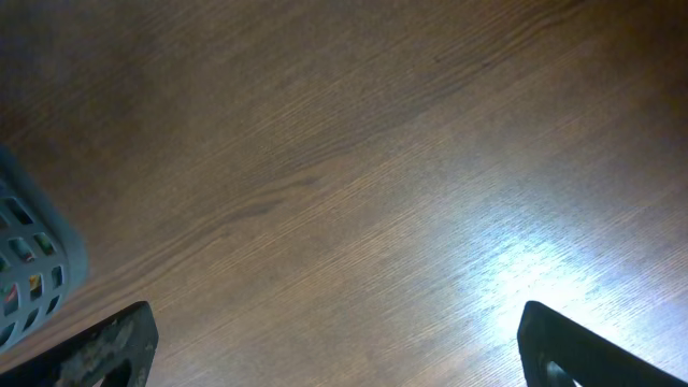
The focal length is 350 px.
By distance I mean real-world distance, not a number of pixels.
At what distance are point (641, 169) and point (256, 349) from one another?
0.412 meters

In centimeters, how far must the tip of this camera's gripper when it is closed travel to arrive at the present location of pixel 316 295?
25.2

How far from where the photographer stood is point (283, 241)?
1.088 feet

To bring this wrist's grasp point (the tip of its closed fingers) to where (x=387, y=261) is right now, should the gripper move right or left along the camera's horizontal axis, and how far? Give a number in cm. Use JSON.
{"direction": "right", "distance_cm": 4.5}

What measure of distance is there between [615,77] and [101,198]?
1.619 feet

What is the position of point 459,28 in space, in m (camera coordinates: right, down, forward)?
(0.108, -0.149, 0.316)

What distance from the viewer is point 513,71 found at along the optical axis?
1.051 feet

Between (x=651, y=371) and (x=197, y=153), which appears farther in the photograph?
(x=197, y=153)

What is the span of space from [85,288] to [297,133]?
0.829ft

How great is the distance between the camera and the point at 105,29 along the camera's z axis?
1.017 feet

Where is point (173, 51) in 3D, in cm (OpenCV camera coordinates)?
(-15.1, -12.8, 31.3)

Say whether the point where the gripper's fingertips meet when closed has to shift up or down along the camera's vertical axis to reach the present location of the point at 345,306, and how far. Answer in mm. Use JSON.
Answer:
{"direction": "down", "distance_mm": 77}

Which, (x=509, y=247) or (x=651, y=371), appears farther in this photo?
(x=509, y=247)

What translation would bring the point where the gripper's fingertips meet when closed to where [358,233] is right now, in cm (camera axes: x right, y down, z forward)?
(1.7, 0.4, 23.8)

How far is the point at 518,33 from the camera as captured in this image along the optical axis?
1.040 ft

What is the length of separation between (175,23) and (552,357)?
1.175 feet

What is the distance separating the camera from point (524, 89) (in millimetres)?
322

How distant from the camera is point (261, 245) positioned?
1.088 ft

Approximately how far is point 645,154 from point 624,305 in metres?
0.151

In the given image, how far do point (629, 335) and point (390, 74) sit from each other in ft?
1.160

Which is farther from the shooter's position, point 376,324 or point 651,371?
point 376,324

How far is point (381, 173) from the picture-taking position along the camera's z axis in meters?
0.327

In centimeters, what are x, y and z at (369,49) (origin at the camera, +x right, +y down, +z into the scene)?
(2.6, -12.9, 31.6)

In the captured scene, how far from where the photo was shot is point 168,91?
0.316m

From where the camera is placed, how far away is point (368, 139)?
324 mm
